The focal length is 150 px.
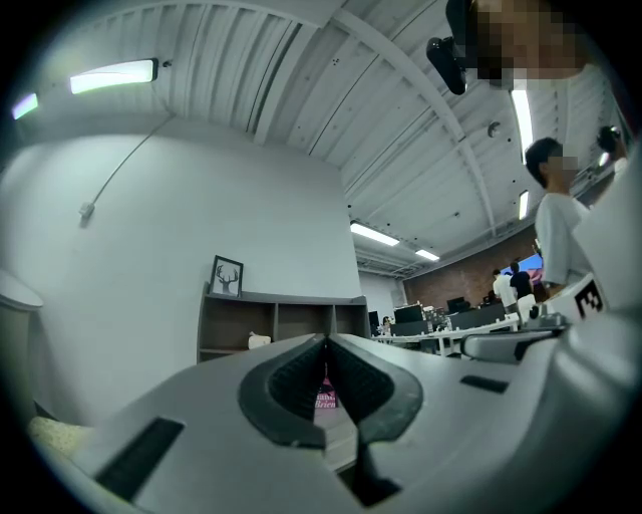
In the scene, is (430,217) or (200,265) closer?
(200,265)

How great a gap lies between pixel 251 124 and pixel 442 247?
5.501 meters

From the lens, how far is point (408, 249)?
12.410 ft

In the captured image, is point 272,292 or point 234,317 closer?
point 234,317

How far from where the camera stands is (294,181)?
1265 millimetres

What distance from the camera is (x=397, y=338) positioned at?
101.18 inches

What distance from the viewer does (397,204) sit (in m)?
2.429

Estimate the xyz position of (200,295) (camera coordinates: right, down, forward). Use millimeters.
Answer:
(-586, 188, 596)

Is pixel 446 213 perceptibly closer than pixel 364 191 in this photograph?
No

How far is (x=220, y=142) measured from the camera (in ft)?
3.301

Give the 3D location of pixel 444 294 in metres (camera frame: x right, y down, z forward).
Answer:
(4.226, 1.319, 4.307)

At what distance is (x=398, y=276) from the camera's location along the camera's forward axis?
4.994m

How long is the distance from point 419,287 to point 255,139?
621.6 centimetres

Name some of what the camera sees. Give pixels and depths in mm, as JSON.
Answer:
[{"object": "tissues", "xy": [260, 341], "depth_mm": 554}]

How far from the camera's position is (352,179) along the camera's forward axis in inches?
77.29

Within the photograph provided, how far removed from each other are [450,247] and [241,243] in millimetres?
5679

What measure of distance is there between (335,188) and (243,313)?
145.8cm

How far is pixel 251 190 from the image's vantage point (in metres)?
0.986
